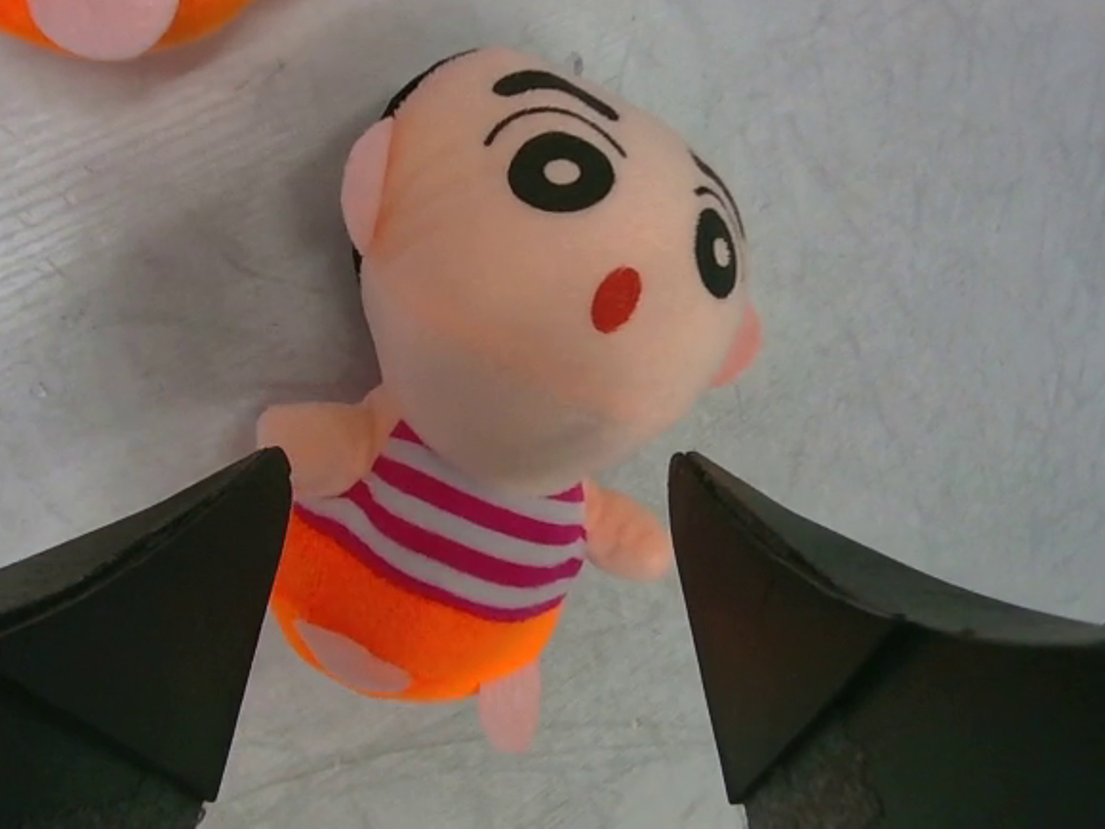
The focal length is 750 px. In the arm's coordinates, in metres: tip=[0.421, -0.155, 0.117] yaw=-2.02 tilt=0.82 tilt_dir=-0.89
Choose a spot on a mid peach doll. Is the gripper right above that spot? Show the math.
Mid peach doll: pixel (551, 248)
Going straight down, the gripper lands at: (428, 430)
Offset right in the picture: about 0.018 m
Offset up in the picture: about 0.042 m
Picture right, in the arm's axes = (cos(yaw), sin(yaw)) = (cos(-2.02), sin(-2.02)) = (-0.434, -0.901)
Picture up, in the arm's axes = (-sin(yaw), cos(yaw)) = (0.901, -0.434)
Move = offset right * picture right + offset up * picture up = 0.018 * (-0.434, -0.901) + 0.042 * (0.901, -0.434) = (0.030, -0.034) m
New position = tip + move = (0.421, -0.155) + (0.030, -0.034) = (0.451, -0.189) m
Distance to move = sqrt(0.030^2 + (-0.034)^2) = 0.045 m
Lined up (within 0.02 m)? 0.045 >= 0.02, so no
